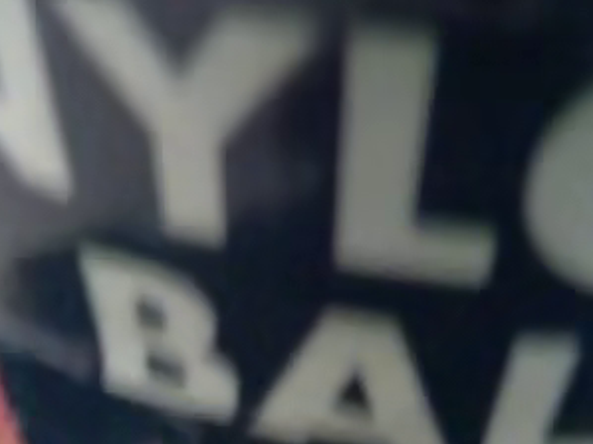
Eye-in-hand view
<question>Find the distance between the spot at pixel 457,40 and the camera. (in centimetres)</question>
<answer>3.4 cm</answer>
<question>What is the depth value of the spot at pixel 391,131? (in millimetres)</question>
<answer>37 mm</answer>
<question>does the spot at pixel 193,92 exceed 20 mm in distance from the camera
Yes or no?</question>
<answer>yes</answer>
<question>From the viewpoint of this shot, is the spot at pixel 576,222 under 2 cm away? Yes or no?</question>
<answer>no</answer>
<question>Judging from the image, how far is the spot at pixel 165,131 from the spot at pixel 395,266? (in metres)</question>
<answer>0.014 m</answer>
